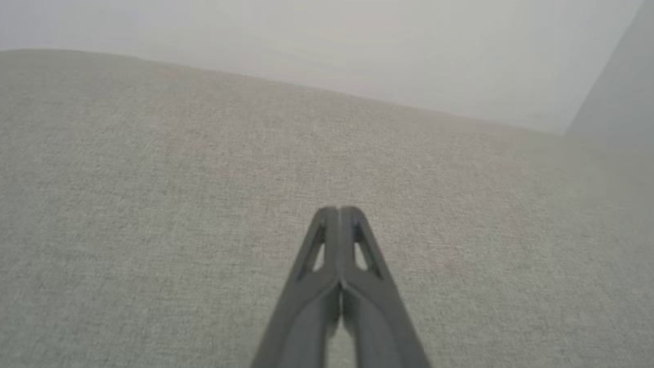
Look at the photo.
How far away does the spot at pixel (1, 78) sit from the point where this was shot? Answer in inches. Answer in JSON.
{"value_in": 14.4}
hey which is further back, the spot at pixel (249, 80) or the spot at pixel (296, 118)
Answer in JSON.
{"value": "spot at pixel (249, 80)"}
is the spot at pixel (469, 252) nearer to camera compared to the spot at pixel (171, 95)
Answer in JSON.
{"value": true}
Distance from camera: which is greater, the spot at pixel (201, 149) or the spot at pixel (142, 32)? Answer in JSON.
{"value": "spot at pixel (142, 32)"}
What's the straight distance from the spot at pixel (201, 149) over to the spot at pixel (469, 252)? Answer in inches. Answer in JSON.
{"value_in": 8.3}
